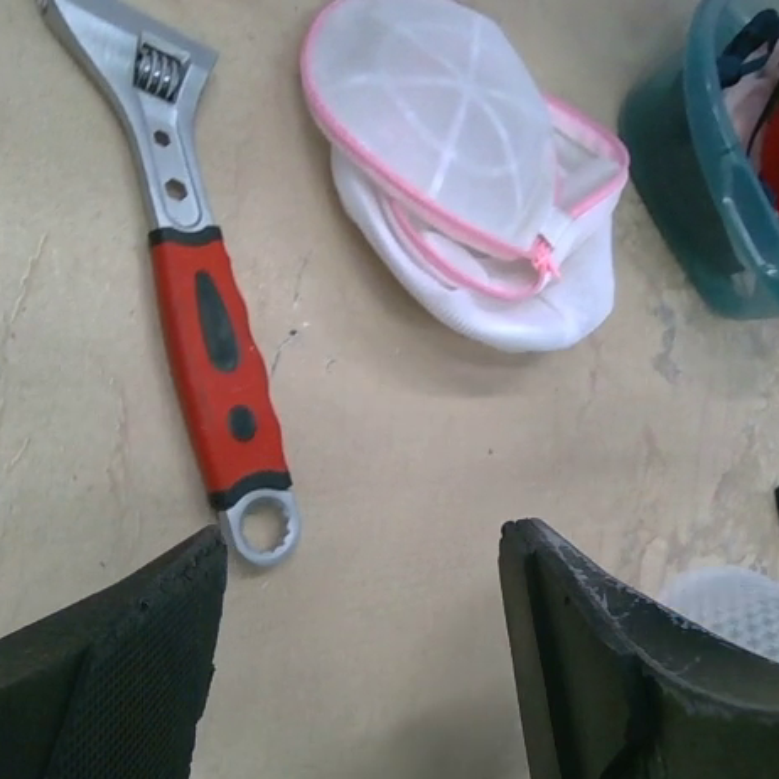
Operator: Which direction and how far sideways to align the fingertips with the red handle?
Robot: left by 0.067 m
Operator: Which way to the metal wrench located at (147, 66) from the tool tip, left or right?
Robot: left
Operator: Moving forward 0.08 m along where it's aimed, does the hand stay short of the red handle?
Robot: yes
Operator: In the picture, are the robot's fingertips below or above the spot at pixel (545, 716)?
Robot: above
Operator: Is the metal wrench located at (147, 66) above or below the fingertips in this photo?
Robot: above
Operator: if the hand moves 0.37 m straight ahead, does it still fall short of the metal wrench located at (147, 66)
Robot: no
